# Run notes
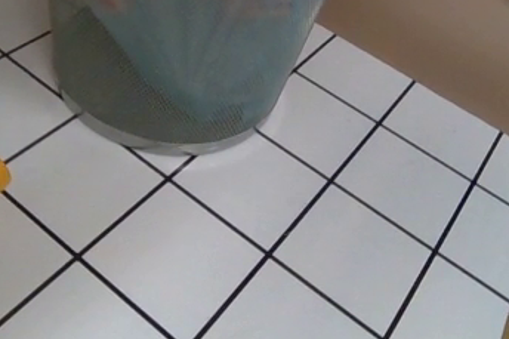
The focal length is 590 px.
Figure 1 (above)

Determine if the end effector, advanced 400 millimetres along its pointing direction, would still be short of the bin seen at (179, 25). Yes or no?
no

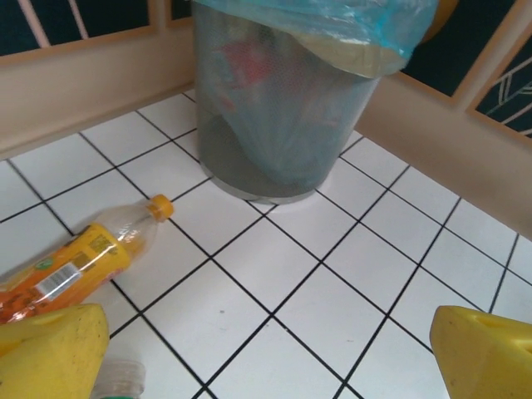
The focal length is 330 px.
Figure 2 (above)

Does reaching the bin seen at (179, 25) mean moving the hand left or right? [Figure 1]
left

